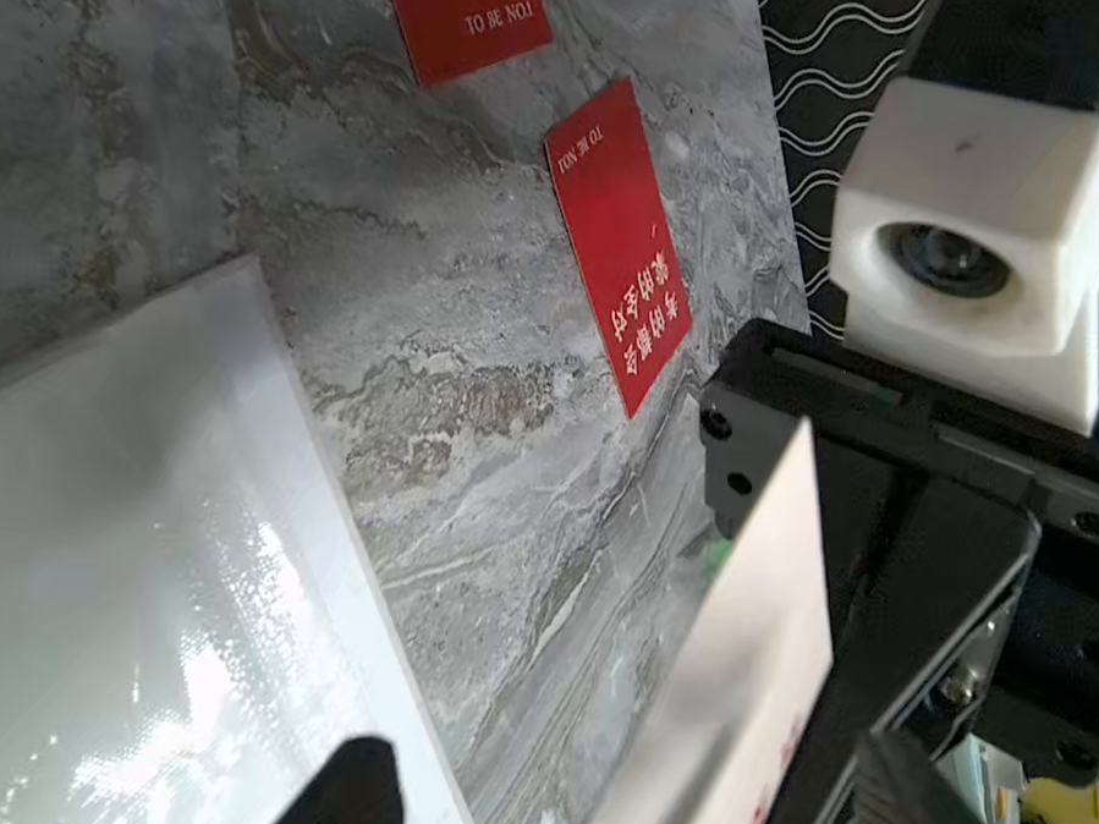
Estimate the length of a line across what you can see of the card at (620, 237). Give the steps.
Real span: about 13.9 cm
Opposite edges: (585, 105), (657, 374)
Span in pixels = sqrt((657 - 585)^2 + (374 - 105)^2) = 278 px
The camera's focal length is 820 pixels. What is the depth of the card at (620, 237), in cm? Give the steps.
Depth = focal length * real span / span in pixels = 820 * 13.9 / 278 = 41.0 cm
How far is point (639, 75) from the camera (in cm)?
45.2
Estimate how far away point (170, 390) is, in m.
0.200
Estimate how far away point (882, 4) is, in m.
0.639
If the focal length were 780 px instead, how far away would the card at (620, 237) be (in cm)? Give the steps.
Depth = focal length * real span / span in pixels = 780 * 13.9 / 278 = 39.0 cm
